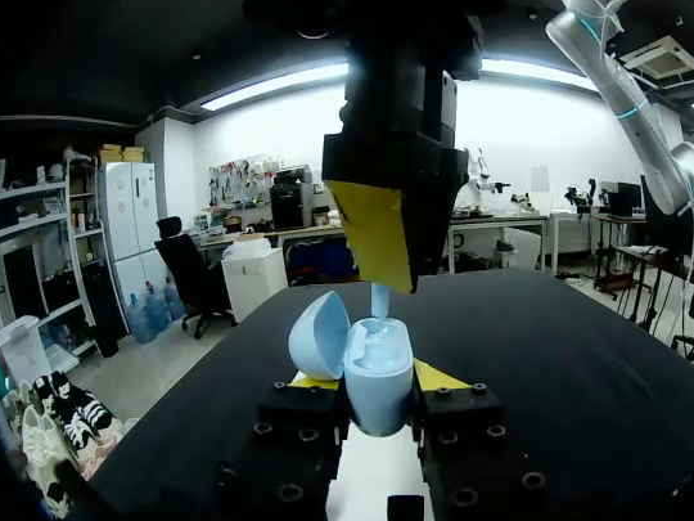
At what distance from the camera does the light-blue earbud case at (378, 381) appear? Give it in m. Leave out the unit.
0.08

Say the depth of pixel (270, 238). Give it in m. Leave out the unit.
2.80

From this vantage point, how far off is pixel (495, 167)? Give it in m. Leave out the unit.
2.62

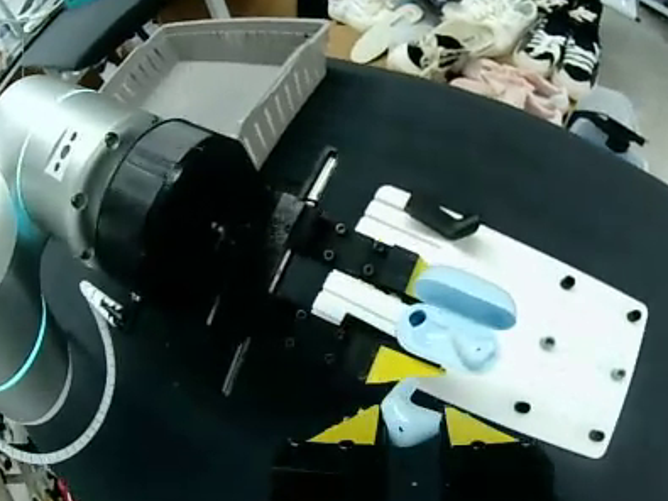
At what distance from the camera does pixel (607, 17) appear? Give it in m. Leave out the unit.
1.51

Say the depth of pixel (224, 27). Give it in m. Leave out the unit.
0.44

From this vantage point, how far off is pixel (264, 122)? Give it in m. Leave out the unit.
0.37

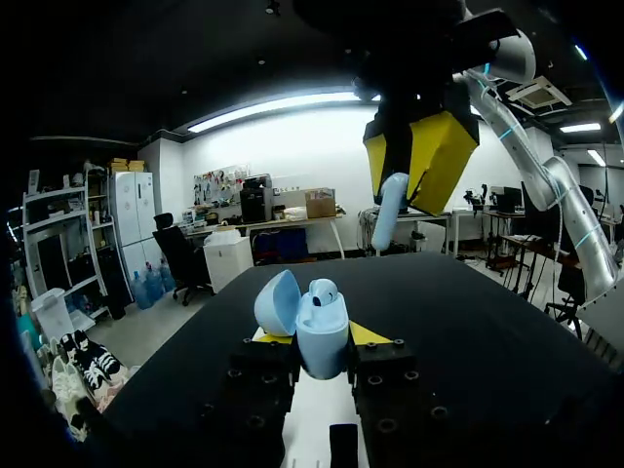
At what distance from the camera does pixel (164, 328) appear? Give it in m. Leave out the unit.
1.48

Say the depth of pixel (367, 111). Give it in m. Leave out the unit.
2.71

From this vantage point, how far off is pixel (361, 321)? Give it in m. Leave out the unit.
0.33

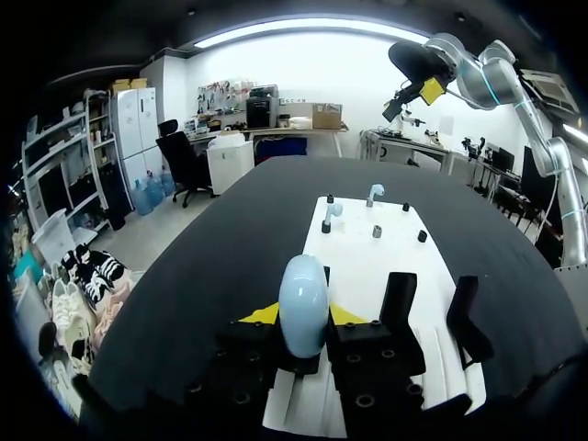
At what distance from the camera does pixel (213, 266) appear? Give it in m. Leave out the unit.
0.19

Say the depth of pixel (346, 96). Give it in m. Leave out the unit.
2.32

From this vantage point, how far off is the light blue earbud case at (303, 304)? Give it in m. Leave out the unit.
0.08

